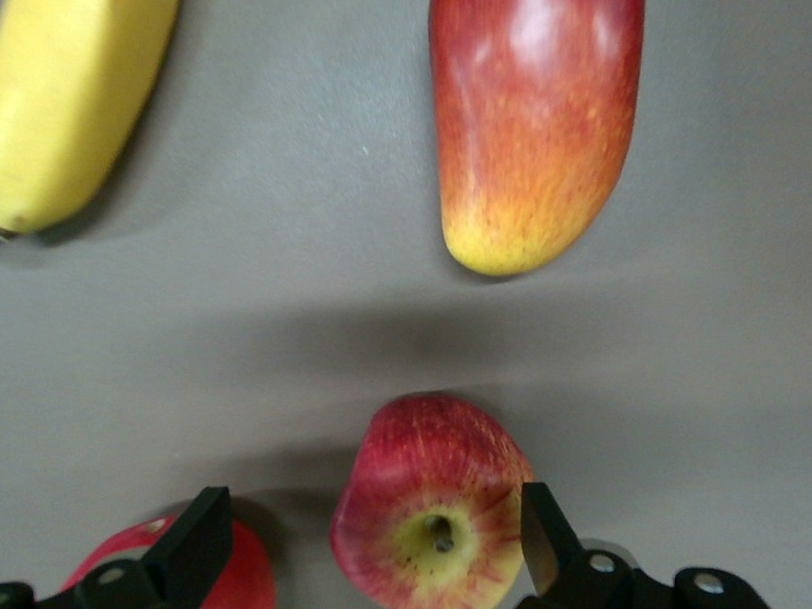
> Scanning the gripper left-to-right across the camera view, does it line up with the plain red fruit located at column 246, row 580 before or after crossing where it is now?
before
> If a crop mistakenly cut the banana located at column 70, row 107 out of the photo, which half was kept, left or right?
right
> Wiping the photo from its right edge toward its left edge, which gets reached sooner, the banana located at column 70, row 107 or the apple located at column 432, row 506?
the apple
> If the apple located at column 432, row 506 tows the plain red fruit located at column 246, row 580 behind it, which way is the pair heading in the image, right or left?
right
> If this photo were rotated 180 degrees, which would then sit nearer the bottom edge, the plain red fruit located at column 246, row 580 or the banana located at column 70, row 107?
the banana
